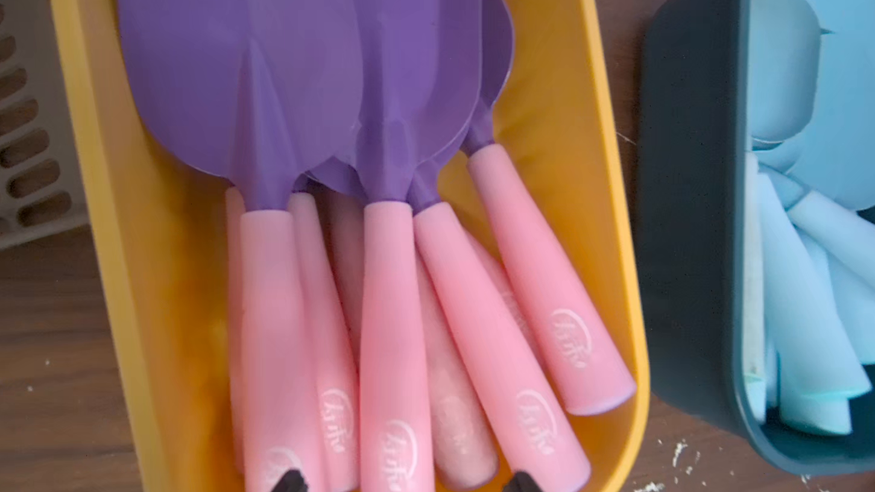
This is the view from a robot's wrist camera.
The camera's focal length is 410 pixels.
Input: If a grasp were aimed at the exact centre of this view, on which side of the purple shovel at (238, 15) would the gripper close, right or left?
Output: right
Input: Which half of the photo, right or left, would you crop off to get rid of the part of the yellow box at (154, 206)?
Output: left
